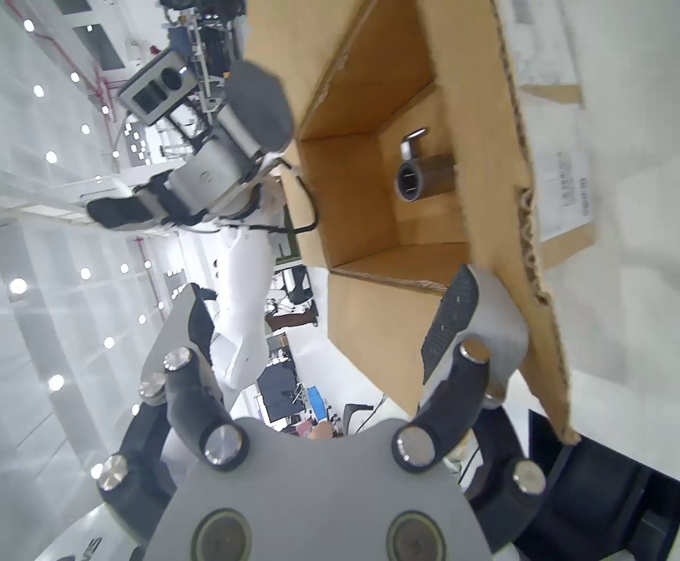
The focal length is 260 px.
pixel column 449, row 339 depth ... 3.2 inches
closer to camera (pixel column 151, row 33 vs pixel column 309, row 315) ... pixel column 309, row 315
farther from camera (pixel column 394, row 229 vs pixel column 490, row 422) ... pixel column 394, row 229
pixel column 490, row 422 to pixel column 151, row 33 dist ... 274.0 inches
